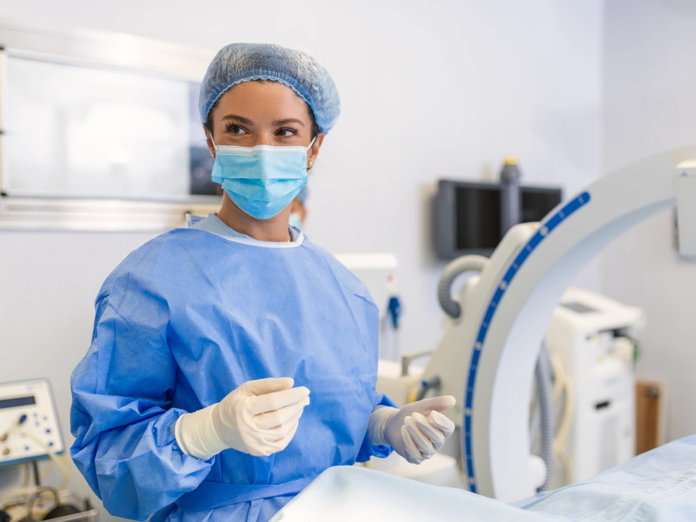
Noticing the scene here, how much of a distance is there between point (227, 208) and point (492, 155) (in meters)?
2.49

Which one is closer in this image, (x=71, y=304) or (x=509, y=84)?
(x=71, y=304)

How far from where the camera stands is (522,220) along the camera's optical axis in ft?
11.1

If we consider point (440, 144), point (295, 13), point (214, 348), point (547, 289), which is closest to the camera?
point (214, 348)

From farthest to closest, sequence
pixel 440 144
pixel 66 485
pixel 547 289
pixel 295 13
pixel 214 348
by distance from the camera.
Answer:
1. pixel 440 144
2. pixel 295 13
3. pixel 66 485
4. pixel 547 289
5. pixel 214 348

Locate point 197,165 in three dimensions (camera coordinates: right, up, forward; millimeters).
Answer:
(-562, 354, 2251)

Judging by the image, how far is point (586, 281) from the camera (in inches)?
153

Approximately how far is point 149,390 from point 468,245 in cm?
236

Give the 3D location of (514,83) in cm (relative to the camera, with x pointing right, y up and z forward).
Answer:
(95, 101, 343)

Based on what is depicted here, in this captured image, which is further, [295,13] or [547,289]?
[295,13]

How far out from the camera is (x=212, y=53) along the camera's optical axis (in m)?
2.27

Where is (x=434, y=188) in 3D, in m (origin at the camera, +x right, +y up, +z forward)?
(0.44, 0.37, 3.06)

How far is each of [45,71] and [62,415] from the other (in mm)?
1125

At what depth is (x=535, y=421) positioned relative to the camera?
7.57 feet

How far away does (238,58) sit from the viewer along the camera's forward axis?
40.8 inches

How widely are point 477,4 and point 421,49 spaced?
534mm

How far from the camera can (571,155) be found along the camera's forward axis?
12.5 ft

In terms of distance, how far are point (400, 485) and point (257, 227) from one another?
0.51m

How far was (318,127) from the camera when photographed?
3.79 feet

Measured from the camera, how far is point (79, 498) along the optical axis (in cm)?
183

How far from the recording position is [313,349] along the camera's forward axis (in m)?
1.00

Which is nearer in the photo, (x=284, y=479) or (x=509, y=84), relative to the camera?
(x=284, y=479)

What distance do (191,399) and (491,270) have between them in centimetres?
101
